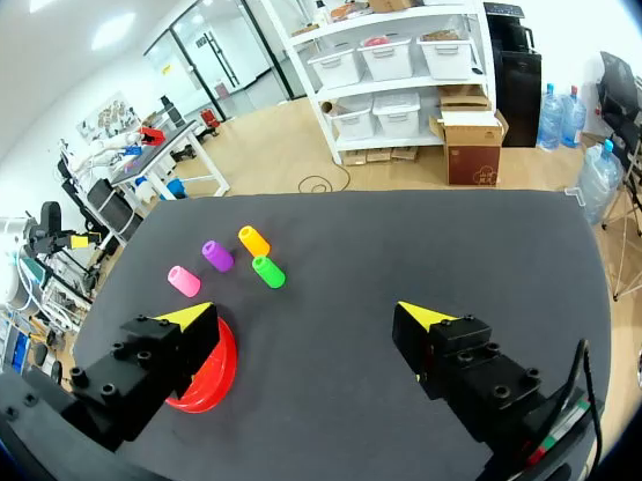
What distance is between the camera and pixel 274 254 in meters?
0.401

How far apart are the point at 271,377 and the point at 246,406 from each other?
5.6 cm

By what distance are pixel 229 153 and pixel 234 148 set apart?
0.103 m

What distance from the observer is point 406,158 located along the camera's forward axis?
1.493 metres

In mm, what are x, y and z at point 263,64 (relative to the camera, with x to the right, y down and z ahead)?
(-994, -3047, 3354)

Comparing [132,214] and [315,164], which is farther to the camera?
[315,164]

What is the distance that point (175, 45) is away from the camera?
103.92 inches

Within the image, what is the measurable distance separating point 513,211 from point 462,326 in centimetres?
32.6

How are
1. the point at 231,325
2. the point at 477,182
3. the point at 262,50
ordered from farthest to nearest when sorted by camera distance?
the point at 262,50 > the point at 477,182 > the point at 231,325

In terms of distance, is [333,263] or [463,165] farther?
[463,165]

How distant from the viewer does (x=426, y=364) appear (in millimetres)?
76

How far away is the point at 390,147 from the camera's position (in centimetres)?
158.2

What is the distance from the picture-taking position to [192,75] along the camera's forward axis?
319.0cm

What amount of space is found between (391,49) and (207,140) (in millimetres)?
3454

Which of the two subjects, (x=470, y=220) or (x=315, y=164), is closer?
(x=470, y=220)

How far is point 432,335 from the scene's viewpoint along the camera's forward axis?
7.5 cm

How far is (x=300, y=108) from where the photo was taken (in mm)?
2851

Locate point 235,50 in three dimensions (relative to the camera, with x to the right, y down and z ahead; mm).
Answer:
(-1428, -3167, 2993)

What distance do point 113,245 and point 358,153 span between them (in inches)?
121.90

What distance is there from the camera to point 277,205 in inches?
18.95

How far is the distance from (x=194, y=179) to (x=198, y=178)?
6.7 centimetres

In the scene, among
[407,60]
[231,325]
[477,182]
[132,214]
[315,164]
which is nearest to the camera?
[231,325]

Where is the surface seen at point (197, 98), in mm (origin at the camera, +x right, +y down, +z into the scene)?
(-2314, -2614, 3581)
